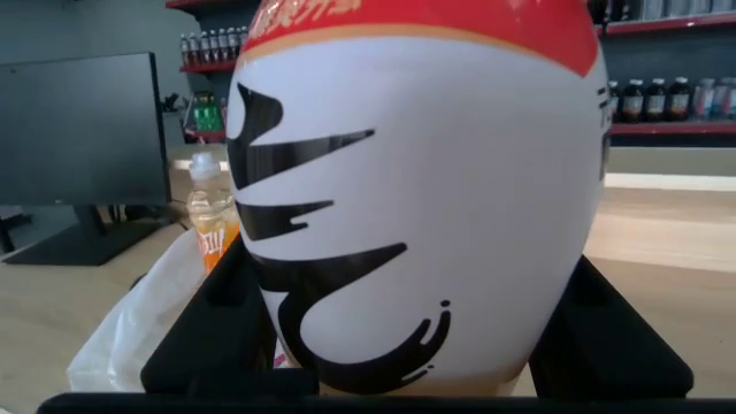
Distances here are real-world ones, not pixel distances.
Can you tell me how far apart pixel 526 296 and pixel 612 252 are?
24.75 inches

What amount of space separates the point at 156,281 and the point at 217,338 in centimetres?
52.3

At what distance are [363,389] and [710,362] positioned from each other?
0.506 m

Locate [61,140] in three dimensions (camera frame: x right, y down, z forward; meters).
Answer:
(-0.599, -0.135, 0.747)

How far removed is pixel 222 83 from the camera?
2260mm

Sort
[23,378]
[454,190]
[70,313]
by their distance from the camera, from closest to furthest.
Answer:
[454,190] < [23,378] < [70,313]

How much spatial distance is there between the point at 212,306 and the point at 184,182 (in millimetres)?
886

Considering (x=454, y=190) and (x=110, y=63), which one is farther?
(x=110, y=63)

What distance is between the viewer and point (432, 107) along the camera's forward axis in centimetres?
5.3

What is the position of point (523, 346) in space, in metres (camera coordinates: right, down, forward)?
(0.033, 0.028, 0.078)

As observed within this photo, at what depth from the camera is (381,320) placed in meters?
0.068

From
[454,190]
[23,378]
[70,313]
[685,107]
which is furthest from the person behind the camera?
[685,107]

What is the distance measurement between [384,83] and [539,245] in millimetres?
38

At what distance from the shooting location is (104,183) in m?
0.753

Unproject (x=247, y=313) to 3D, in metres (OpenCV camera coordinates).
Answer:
(-0.024, 0.022, 0.078)

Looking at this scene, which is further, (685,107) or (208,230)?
(685,107)

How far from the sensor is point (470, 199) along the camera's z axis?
5.8 cm

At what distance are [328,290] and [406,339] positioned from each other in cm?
1.7

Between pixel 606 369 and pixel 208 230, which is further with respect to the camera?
pixel 208 230

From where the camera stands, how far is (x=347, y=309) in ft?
0.223

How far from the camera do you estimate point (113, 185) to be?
0.749m

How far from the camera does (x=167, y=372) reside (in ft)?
0.215

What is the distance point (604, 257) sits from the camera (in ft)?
1.947
